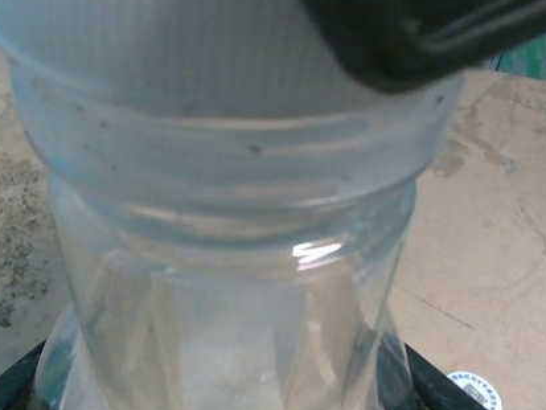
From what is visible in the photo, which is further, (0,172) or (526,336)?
(0,172)

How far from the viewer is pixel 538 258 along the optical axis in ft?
1.193

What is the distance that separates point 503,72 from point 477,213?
26.3cm

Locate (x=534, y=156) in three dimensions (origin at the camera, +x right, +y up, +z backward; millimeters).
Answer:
(220, 41, -459)

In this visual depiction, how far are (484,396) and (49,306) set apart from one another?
243 mm

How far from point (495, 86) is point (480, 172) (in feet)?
0.552

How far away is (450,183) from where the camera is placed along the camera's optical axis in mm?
422

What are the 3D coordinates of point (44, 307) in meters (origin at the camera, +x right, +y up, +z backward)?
(-0.138, -0.062, -0.302)

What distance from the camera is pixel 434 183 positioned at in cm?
42.1

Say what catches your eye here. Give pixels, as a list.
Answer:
- loose cap (476, 392)
- clear bottle (214, 304)

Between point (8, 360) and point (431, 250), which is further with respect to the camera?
point (431, 250)

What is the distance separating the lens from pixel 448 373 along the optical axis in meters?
0.291

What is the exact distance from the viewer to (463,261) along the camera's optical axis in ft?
1.170

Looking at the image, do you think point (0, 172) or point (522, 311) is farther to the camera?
point (0, 172)

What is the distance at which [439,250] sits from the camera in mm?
363

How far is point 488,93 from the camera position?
544 millimetres

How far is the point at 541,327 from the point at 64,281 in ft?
0.949

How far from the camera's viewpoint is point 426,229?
0.379 meters
